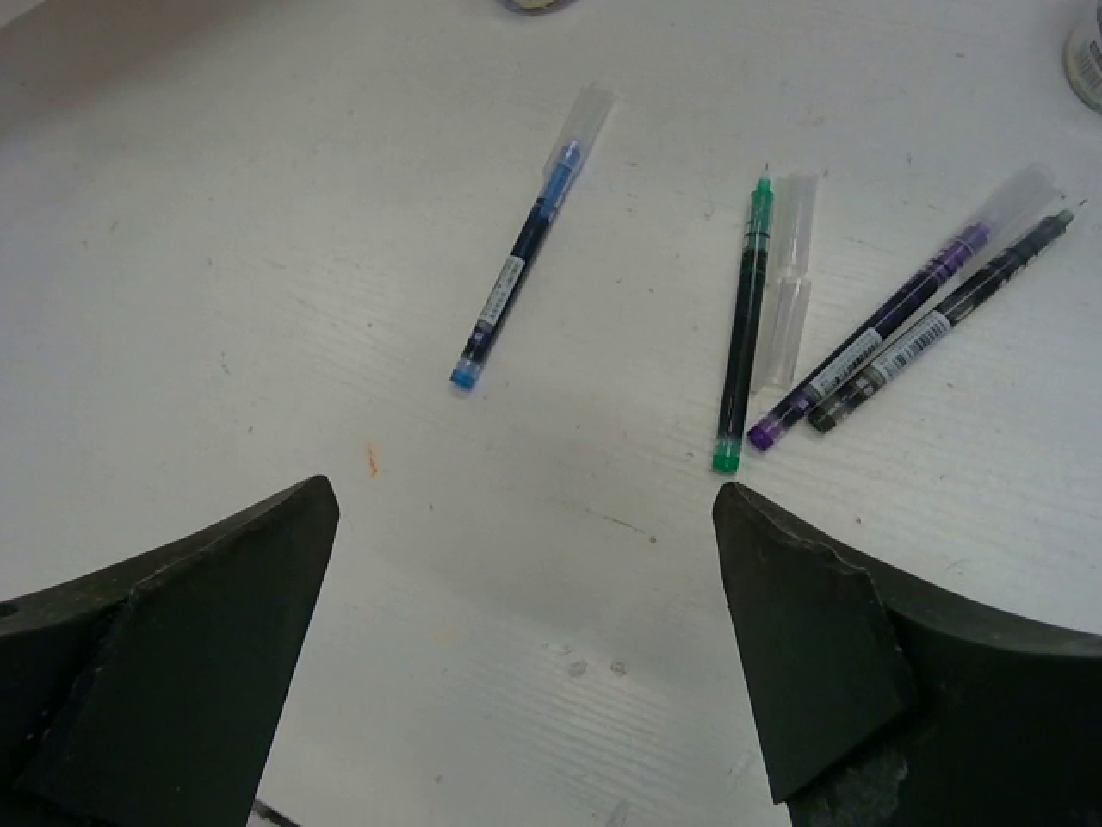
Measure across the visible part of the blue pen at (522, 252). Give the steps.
Actual size ~ 14.5 cm
Edge pixels: (459, 387), (601, 88)
Size in pixels = sqrt((601 - 459)**2 + (387 - 88)**2) = 331 px
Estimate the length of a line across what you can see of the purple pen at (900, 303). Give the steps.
Actual size ~ 14.6 cm
Edge pixels: (749, 436), (1049, 173)
Size in pixels = sqrt((1049 - 749)**2 + (436 - 173)**2) = 399 px
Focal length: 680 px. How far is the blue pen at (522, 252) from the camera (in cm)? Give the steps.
Depth = focal length * actual size / size in pixels = 680 * 14.5 / 331 = 29.8 cm
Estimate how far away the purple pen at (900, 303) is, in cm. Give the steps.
Depth = focal length * actual size / size in pixels = 680 * 14.6 / 399 = 24.9 cm
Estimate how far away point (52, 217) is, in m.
0.357
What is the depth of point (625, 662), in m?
0.247
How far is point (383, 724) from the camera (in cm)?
26.3
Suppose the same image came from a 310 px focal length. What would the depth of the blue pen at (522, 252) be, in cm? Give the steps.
Depth = focal length * actual size / size in pixels = 310 * 14.5 / 331 = 13.6 cm
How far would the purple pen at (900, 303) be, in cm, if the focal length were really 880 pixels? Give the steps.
Depth = focal length * actual size / size in pixels = 880 * 14.6 / 399 = 32.2 cm
